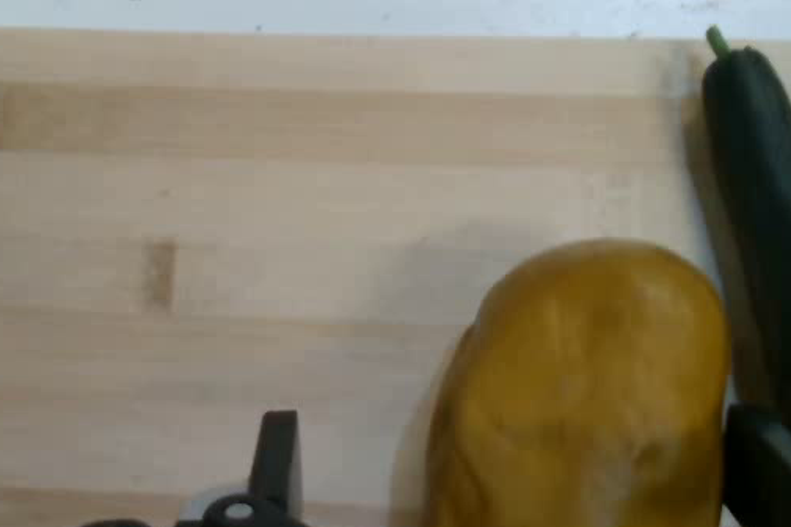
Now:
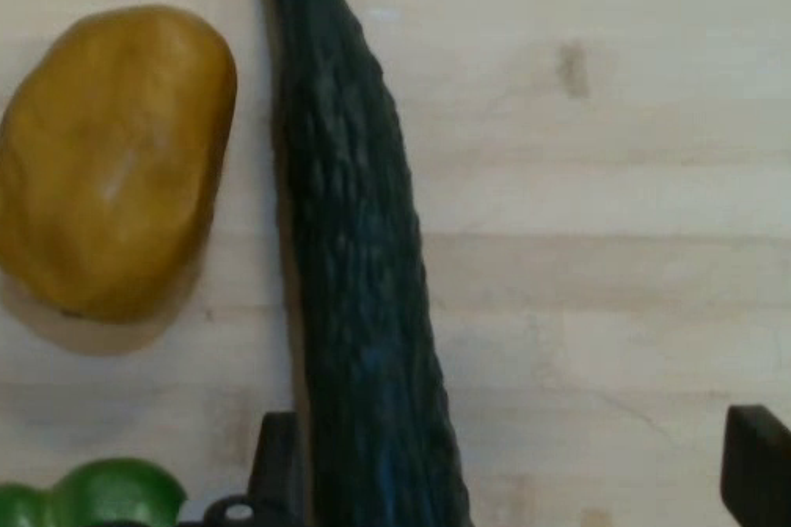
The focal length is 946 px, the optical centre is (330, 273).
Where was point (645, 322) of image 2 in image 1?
out of view
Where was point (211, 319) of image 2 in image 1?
out of view
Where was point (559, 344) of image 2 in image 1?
out of view
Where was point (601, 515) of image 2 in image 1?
out of view
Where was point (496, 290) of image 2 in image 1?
out of view
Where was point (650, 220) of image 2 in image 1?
out of view
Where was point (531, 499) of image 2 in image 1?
out of view
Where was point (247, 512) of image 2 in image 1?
on the gripper
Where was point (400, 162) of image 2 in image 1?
out of view
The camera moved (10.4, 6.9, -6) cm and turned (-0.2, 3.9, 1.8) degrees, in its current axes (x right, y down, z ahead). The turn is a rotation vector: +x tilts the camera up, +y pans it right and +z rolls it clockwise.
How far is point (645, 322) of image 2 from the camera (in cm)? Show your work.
In image 1: out of view, so can't triangulate
Depth ≈ 27.8 cm
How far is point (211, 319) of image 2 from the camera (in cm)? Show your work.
In image 1: out of view, so can't triangulate
Depth ≈ 28.0 cm
